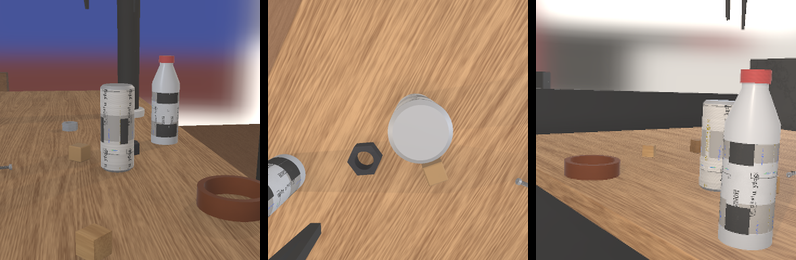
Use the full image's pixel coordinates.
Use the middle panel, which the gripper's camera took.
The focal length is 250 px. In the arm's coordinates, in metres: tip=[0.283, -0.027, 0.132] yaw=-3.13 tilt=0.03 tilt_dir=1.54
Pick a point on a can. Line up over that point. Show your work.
Can: pixel (420, 129)
Where the gripper would land: (419, 151)
Offset right in the picture ≈ 0.000 m
Offset up in the picture ≈ 0.018 m
Picture right, in the arm's axes = (cos(yaw), sin(yaw)) = (cos(-3.13), sin(-3.13)) = (-1.000, -0.012)
Picture up, in the arm's axes = (-sin(yaw), cos(yaw)) = (0.012, -1.000)
Move = offset right * picture right + offset up * picture up = 0.000 * (-1.000, -0.012) + 0.018 * (0.012, -1.000) = (0.000, -0.018) m
New position = tip + move = (0.283, -0.027) + (0.000, -0.018) = (0.283, -0.045) m
Distance to move = sqrt(0.000^2 + (-0.018)^2) = 0.018 m
Lined up before the move (within 0.02 m)? 0.018 < 0.02, so yes
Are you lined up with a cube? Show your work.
Cube: pixel (435, 172)
Where the gripper would land: (419, 151)
Offset right in the picture ≈ 0.025 m
Offset up in the picture ≈ -0.056 m
Picture right, in the arm's axes = (cos(yaw), sin(yaw)) = (cos(-3.13), sin(-3.13)) = (-1.000, -0.012)
Picture up, in the arm's axes = (-sin(yaw), cos(yaw)) = (0.012, -1.000)
Move = offset right * picture right + offset up * picture up = 0.025 * (-1.000, -0.012) + (-0.056) * (0.012, -1.000) = (-0.026, 0.056) m
New position = tip + move = (0.283, -0.027) + (-0.026, 0.056) = (0.257, 0.029) m
Distance to move = sqrt((-0.026)^2 + 0.056^2) = 0.062 m
Lined up (within 0.02 m)? 0.062 >= 0.02, so no
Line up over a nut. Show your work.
Nut: pixel (360, 166)
Where the gripper would land: (419, 151)
Offset right in the picture ≈ -0.072 m
Offset up in the picture ≈ -0.054 m
Picture right, in the arm's axes = (cos(yaw), sin(yaw)) = (cos(-3.13), sin(-3.13)) = (-1.000, -0.012)
Picture up, in the arm's axes = (-sin(yaw), cos(yaw)) = (0.012, -1.000)
Move = offset right * picture right + offset up * picture up = -0.072 * (-1.000, -0.012) + (-0.054) * (0.012, -1.000) = (0.071, 0.055) m
New position = tip + move = (0.283, -0.027) + (0.071, 0.055) = (0.354, 0.028) m
Distance to move = sqrt(0.071^2 + 0.055^2) = 0.090 m
Lined up before the move (within 0.02 m)? 0.090 >= 0.02, so no
